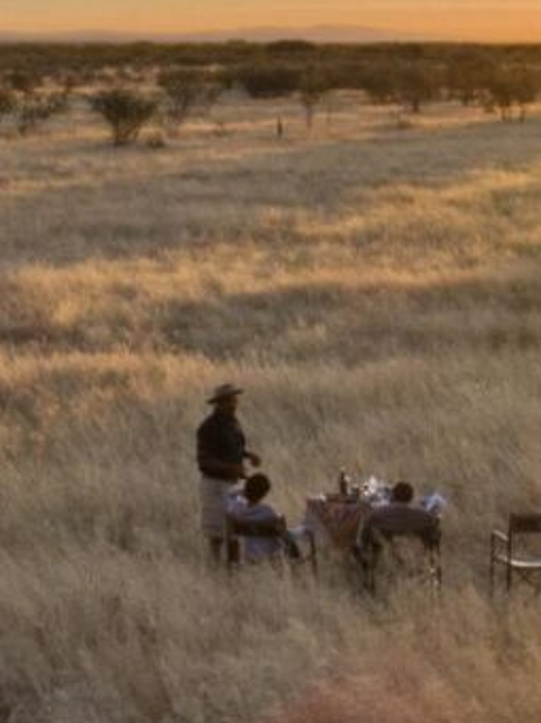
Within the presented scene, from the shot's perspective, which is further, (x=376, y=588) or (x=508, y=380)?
(x=508, y=380)

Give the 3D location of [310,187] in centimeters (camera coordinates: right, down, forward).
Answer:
(102, -438, 3579)

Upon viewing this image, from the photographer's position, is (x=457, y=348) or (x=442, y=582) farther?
(x=457, y=348)

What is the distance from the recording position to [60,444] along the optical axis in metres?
13.3

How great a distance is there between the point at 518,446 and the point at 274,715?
595cm

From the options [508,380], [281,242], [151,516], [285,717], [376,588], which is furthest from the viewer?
[281,242]

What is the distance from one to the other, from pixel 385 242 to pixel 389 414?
12765 millimetres

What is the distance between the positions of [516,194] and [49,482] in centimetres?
2327

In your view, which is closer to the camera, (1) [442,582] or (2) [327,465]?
(1) [442,582]

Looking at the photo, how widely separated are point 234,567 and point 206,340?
9125mm

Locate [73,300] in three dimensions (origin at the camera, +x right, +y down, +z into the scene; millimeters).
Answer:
(-2829, -899, 20972)

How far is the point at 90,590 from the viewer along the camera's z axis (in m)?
9.12

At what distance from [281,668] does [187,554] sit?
3.11 metres

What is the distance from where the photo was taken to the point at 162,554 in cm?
1021

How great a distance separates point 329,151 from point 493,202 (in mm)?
15750

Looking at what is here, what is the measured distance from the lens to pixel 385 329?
18.9 metres

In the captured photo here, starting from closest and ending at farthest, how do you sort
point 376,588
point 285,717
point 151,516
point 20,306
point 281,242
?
point 285,717 → point 376,588 → point 151,516 → point 20,306 → point 281,242

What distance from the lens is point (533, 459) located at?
1192 centimetres

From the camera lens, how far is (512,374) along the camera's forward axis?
15.5m

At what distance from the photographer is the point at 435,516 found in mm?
9389

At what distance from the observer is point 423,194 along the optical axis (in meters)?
33.3

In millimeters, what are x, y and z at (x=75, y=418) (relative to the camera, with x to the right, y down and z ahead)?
(-1890, 552, 14239)

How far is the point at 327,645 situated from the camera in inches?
308
